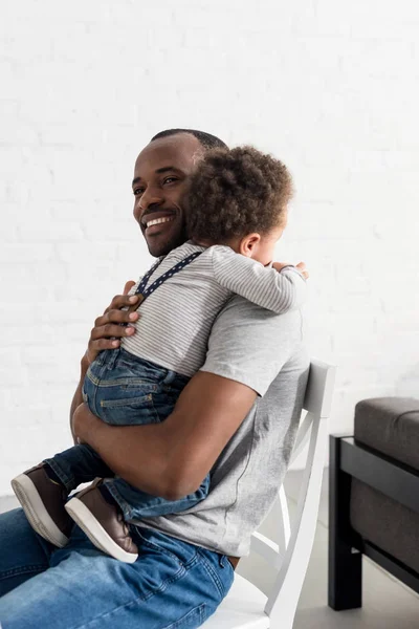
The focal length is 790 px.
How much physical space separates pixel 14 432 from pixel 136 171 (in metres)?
1.96

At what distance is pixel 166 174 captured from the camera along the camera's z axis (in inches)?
53.3

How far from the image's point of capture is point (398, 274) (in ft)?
11.8

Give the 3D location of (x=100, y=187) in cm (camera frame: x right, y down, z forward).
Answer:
(-43, -50, 313)

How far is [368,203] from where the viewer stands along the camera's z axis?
3508mm

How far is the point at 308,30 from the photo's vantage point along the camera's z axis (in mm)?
3342

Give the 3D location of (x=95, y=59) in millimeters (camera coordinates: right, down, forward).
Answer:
(-441, -990, 3082)

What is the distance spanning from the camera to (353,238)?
3.50 meters

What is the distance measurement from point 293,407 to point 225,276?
0.84 ft

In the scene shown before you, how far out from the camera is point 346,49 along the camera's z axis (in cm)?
341

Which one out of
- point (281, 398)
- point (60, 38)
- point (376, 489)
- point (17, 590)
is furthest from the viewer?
point (60, 38)

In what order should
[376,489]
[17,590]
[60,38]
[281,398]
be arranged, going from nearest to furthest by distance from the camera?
[17,590] → [281,398] → [376,489] → [60,38]

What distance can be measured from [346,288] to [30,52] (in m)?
1.63

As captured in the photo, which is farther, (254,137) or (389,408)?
(254,137)

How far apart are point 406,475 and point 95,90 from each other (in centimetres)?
195

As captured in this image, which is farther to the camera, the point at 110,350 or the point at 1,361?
the point at 1,361

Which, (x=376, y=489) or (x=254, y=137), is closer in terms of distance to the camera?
(x=376, y=489)

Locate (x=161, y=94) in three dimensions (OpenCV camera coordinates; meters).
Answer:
(-0.19, -0.88, 3.17)

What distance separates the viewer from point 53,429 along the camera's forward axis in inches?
124

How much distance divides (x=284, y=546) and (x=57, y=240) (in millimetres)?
1947

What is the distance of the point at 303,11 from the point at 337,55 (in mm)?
236

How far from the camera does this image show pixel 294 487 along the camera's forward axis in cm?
331

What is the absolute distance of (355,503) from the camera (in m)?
2.21
